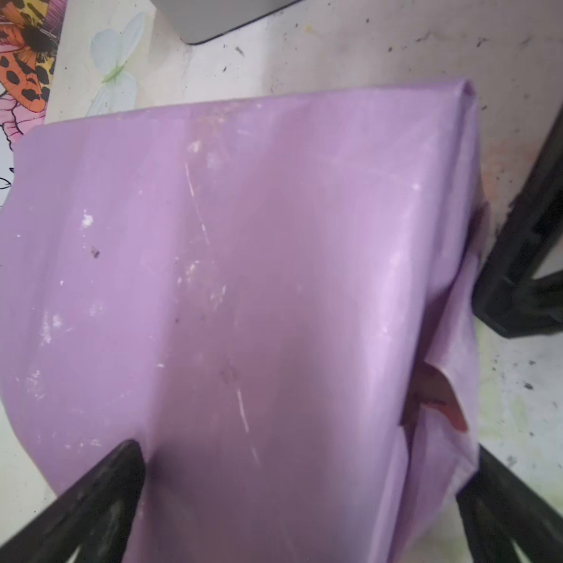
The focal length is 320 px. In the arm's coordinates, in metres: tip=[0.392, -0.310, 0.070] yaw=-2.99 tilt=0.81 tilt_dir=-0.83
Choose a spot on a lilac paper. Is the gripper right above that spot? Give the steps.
Lilac paper: at (223, 265)
Going straight down, the gripper lands at: (297, 462)
Offset right in the image ≈ -0.007 m
Offset up in the image ≈ 0.051 m
Image right, in the arm's axes = (cos(yaw), sin(yaw)) = (cos(-2.99), sin(-2.99)) = (-0.989, -0.151)
Image up, in the arm's axes = (-sin(yaw), cos(yaw)) = (0.151, -0.989)
Move = offset right × image right + offset up × image up = -0.007 × (-0.989, -0.151) + 0.051 × (0.151, -0.989) = (0.015, -0.049) m
Goal = tip + move = (0.392, -0.310) + (0.015, -0.049) = (0.407, -0.359) m
Length of the move = √(0.015² + (-0.049)²) = 0.051 m
Lined up (within 0.02 m)? 0.051 ≥ 0.02, so no
